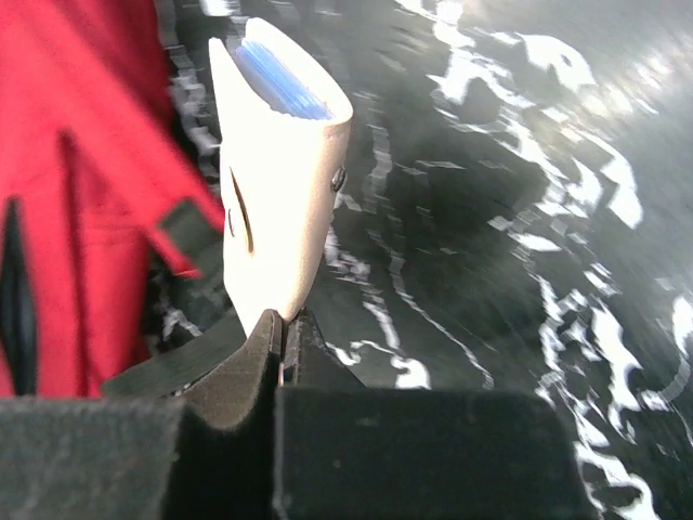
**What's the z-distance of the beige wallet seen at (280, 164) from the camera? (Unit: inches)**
4.7 in

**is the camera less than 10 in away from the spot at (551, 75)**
Yes

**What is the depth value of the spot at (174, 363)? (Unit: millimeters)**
285 mm

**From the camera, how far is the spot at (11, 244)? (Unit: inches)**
10.4 in

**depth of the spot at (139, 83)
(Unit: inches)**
9.7 in

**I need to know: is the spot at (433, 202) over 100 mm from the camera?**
Yes

